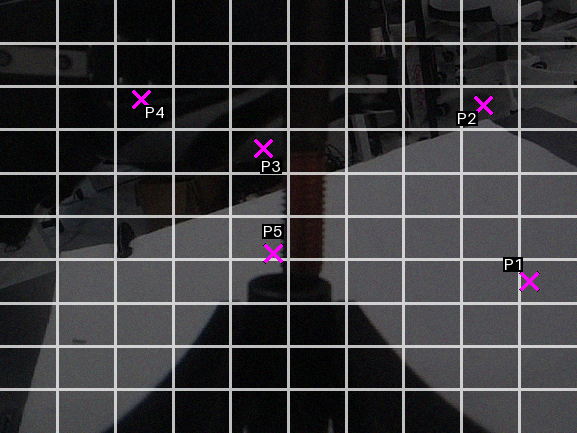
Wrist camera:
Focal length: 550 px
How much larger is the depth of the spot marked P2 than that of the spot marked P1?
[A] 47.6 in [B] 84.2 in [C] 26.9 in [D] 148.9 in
B
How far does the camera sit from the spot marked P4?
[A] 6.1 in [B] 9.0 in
A
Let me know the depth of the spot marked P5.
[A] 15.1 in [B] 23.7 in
B
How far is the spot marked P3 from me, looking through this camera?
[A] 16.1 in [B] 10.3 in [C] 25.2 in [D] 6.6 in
D
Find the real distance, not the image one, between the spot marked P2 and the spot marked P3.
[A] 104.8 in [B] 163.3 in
A
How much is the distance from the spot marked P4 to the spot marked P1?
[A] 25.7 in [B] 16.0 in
B
